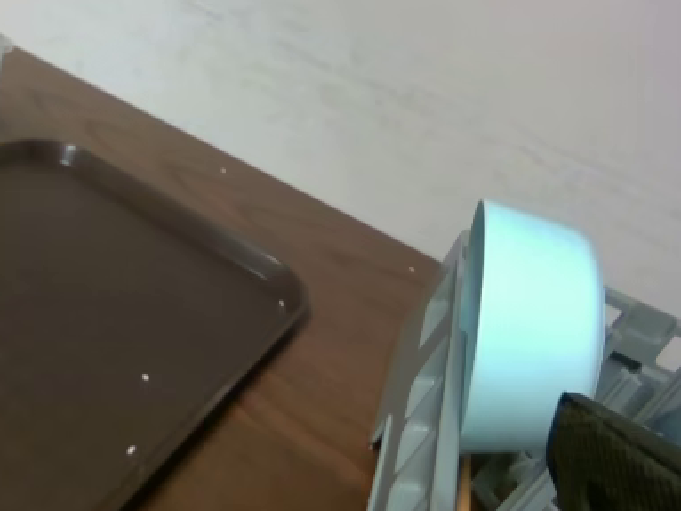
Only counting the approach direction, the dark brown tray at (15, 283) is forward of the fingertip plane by 254 millimeters.
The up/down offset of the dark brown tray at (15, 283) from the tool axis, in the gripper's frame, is 112 millimeters down.
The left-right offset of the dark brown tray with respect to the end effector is 158 millimeters to the left.
